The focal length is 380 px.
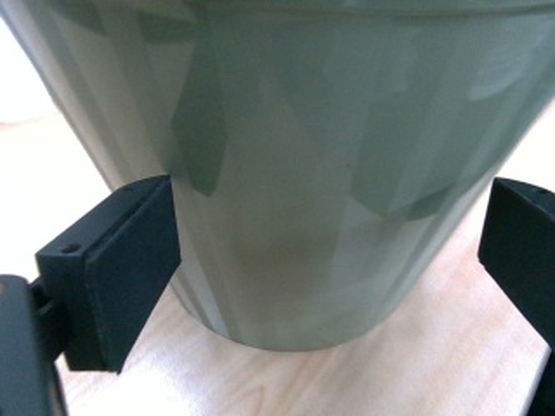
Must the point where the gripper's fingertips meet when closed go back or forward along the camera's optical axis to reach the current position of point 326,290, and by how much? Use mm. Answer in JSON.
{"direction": "forward", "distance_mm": 36}

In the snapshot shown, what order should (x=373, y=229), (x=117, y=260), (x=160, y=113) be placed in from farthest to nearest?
1. (x=373, y=229)
2. (x=160, y=113)
3. (x=117, y=260)

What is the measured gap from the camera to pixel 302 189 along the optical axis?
0.333 ft

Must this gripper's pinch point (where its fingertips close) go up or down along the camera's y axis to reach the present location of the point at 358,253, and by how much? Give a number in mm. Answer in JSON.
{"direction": "down", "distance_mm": 20}

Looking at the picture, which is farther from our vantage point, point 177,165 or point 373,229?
point 373,229

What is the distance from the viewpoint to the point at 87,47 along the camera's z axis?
0.299 ft

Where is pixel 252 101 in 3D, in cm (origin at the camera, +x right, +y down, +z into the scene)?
(-0.5, -2.3, 8.3)

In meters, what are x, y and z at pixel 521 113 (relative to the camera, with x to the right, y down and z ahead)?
(0.066, -0.026, 0.096)

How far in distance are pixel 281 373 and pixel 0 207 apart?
0.21m

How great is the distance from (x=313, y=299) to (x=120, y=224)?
0.09m

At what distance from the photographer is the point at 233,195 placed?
4.25 inches

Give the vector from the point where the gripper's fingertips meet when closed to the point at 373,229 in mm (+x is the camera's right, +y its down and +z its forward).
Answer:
(17, 11, 10)

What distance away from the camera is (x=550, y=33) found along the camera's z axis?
0.244 feet

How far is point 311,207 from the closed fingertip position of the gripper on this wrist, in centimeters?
0.6

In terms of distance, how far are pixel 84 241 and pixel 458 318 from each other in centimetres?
19.5

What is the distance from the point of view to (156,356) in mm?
191

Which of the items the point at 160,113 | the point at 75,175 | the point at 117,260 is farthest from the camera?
the point at 75,175

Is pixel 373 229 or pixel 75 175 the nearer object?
pixel 373 229

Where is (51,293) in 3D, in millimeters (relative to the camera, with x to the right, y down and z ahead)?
(-40, 15, 70)

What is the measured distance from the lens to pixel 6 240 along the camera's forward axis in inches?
9.46

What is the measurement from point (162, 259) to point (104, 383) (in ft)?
0.41

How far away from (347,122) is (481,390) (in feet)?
0.54

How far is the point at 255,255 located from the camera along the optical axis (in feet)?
0.42

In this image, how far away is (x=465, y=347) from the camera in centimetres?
18.9

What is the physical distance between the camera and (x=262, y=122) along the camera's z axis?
87 mm

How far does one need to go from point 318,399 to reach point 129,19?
16.8 cm

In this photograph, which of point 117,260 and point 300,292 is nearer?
point 117,260
